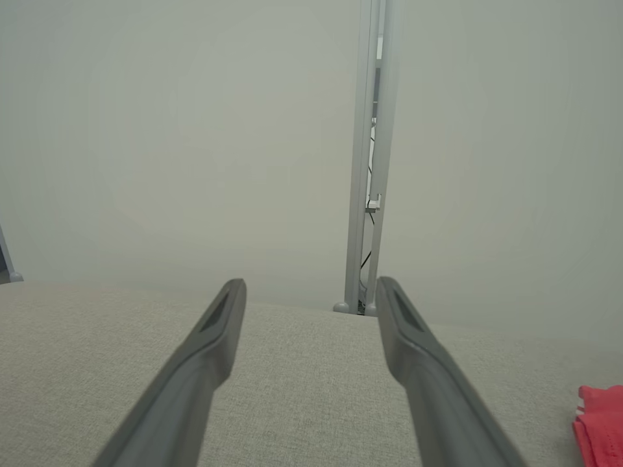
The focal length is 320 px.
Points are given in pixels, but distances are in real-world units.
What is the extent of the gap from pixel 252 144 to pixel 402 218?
35.4cm

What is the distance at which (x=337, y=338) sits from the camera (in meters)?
0.385

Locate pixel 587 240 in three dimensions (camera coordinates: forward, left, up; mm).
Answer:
(619, -538, -13)

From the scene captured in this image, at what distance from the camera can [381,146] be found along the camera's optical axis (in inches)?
25.86

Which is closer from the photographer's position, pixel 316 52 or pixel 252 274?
pixel 316 52

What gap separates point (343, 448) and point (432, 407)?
0.213 meters

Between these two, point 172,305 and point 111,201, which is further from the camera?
point 111,201

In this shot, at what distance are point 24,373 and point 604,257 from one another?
929mm

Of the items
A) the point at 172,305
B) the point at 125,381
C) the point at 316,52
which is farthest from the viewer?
the point at 316,52

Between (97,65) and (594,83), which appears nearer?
(594,83)

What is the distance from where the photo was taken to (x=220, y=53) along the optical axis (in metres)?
0.655

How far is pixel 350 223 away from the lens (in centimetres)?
70.5

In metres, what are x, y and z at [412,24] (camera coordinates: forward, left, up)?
(0.591, -0.178, 0.369)

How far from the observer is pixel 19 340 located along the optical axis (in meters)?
0.357

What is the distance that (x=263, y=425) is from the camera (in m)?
0.251

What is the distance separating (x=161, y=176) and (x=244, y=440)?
65.2 centimetres

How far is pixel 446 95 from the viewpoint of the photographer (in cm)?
60.9

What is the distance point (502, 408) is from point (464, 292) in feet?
1.477

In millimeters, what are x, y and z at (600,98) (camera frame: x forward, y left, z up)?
(557, -497, 233)

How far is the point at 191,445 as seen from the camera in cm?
6.1

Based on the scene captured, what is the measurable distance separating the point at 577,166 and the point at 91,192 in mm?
1043

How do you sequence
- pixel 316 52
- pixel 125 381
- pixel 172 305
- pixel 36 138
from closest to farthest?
1. pixel 125 381
2. pixel 172 305
3. pixel 316 52
4. pixel 36 138

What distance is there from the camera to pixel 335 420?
259mm
